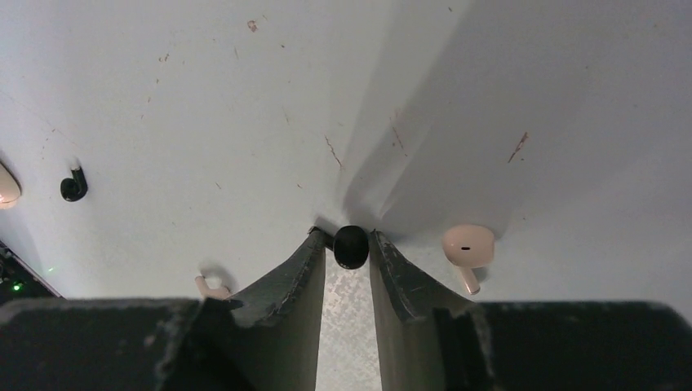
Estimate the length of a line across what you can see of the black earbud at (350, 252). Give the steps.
Real span ≈ 1.9 cm
Edges: (350, 226), (350, 269)
Span in pixels = 269 − 226 = 43 px
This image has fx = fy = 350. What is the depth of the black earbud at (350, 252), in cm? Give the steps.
Depth = focal length × real span / span in pixels = 350 × 1.9 / 43 = 15.5 cm
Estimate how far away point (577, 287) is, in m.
0.12
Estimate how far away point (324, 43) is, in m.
0.12
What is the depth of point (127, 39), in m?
0.17
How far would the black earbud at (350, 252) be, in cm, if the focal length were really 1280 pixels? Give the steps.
Depth = focal length × real span / span in pixels = 1280 × 1.9 / 43 = 56.6 cm
